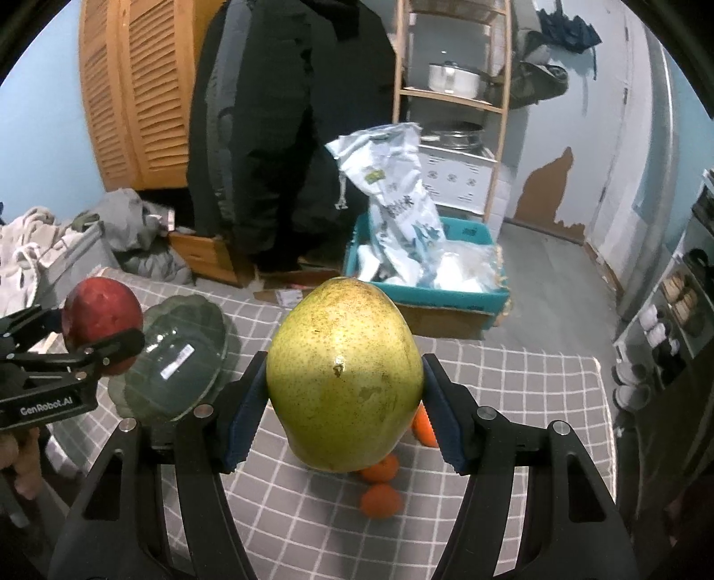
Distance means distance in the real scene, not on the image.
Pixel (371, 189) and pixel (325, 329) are nineteen inches apart.
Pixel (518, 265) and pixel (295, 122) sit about forty-seven inches from each other.
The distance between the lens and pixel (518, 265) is forty-six inches.
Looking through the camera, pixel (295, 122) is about twenty inches away.
